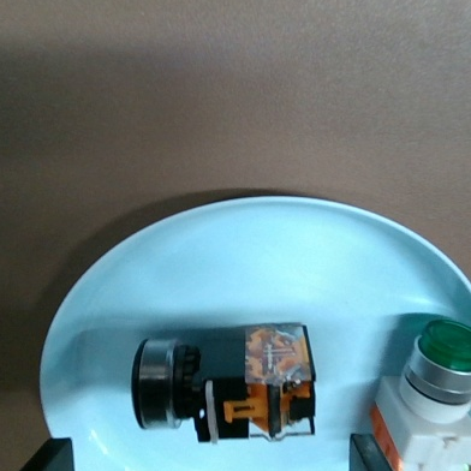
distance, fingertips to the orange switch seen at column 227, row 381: 0.024 m
